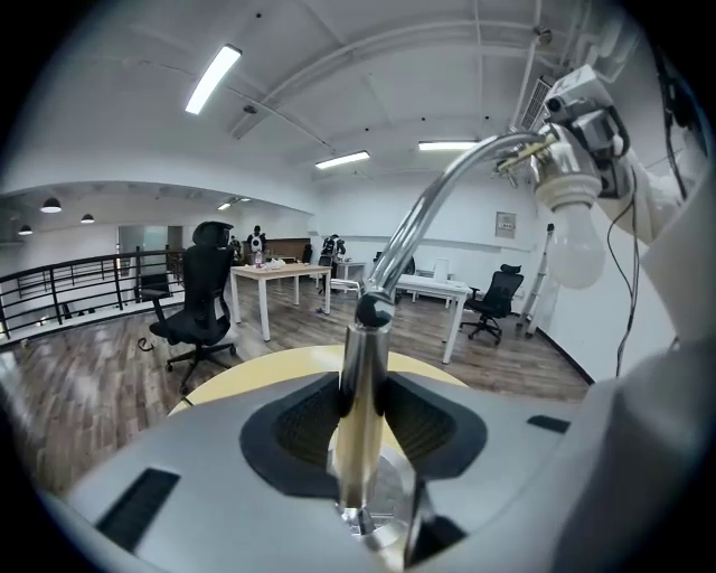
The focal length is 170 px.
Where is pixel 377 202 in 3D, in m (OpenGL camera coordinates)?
(0.423, 2.249, -4.120)

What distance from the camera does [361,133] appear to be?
265.6cm

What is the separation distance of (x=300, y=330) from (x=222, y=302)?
109.9cm

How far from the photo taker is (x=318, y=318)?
8.210 feet

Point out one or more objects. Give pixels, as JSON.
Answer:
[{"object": "white bulb", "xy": [578, 250]}]

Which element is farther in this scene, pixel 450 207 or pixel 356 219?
pixel 356 219

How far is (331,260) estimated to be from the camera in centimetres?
369.2

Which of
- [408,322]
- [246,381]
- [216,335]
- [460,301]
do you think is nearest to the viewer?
[246,381]

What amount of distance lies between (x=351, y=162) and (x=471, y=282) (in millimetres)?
4098

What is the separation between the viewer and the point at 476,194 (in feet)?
10.055

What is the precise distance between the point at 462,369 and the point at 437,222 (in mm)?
3277

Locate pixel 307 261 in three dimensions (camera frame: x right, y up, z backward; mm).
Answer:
(-1784, 877, -5369)

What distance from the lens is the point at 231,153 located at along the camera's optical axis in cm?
244.1

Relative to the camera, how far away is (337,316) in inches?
104.21

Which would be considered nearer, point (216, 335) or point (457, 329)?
point (216, 335)

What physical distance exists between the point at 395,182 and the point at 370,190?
68.8cm

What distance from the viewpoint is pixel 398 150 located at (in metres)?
2.982

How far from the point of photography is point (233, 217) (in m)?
5.035
